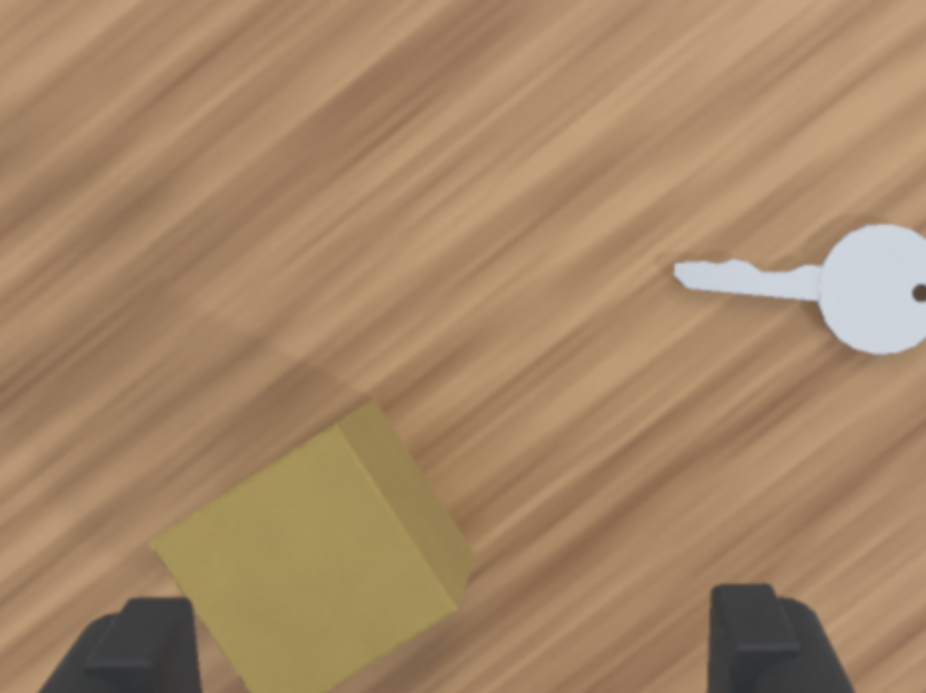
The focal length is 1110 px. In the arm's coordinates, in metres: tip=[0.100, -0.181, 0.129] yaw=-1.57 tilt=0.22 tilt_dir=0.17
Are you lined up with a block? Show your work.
Block: pixel (321, 562)
Spot straight below the gripper: (499, 507)
Gap right in the image ≈ -0.028 m
Gap up in the image ≈ -0.001 m
Image right, in the arm's axes = (cos(yaw), sin(yaw)) = (cos(-1.57), sin(-1.57)) = (0.001, -1.000)
Image up, in the arm's axes = (-sin(yaw), cos(yaw)) = (1.000, 0.001)
Move = gap right × image right + gap up × image up = -0.028 × (0.001, -1.000) + (-0.001) × (1.000, 0.001) = (-0.001, 0.028) m
Target = tip + move = (0.100, -0.181) + (-0.001, 0.028) = (0.099, -0.153) m
Length of the move = √((-0.001)² + 0.028²) = 0.028 m
Lined up (within 0.02 m)? 0.028 ≥ 0.02, so no
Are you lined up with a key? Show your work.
Key: pixel (850, 286)
Spot straight below the gripper: (499, 507)
Gap right in the image ≈ 0.073 m
Gap up in the image ≈ 0.046 m
Image right, in the arm's axes = (cos(yaw), sin(yaw)) = (cos(-1.57), sin(-1.57)) = (0.001, -1.000)
Image up, in the arm's axes = (-sin(yaw), cos(yaw)) = (1.000, 0.001)
Move = gap right × image right + gap up × image up = 0.073 × (0.001, -1.000) + 0.046 × (1.000, 0.001) = (0.046, -0.073) m
Target = tip + move = (0.100, -0.181) + (0.046, -0.073) = (0.146, -0.254) m
Length of the move = √(0.046² + (-0.073)²) = 0.086 m
Lined up (within 0.02 m)? 0.086 ≥ 0.02, so no
